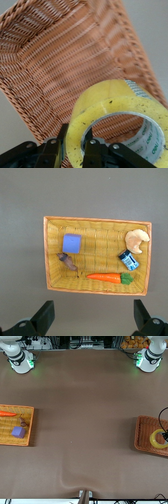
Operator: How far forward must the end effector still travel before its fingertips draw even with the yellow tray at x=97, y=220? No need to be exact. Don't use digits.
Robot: thirty-four centimetres
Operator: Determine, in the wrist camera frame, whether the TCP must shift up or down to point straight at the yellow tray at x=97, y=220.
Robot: up
